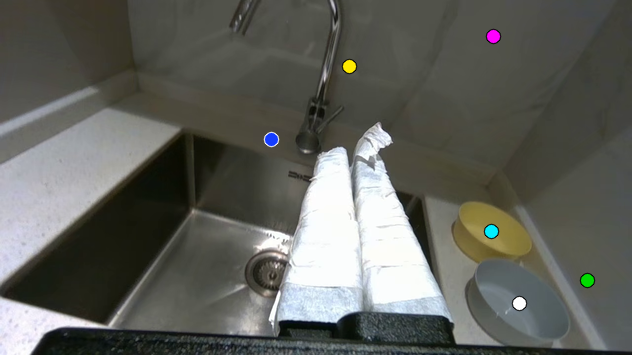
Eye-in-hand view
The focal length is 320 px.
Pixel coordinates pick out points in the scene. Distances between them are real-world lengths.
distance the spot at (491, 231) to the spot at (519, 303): 0.117 meters
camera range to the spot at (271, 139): 0.671 meters
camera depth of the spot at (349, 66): 0.633 meters
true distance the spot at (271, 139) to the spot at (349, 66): 0.217 meters
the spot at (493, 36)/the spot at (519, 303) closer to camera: the spot at (519, 303)
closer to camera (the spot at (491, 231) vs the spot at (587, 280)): the spot at (587, 280)
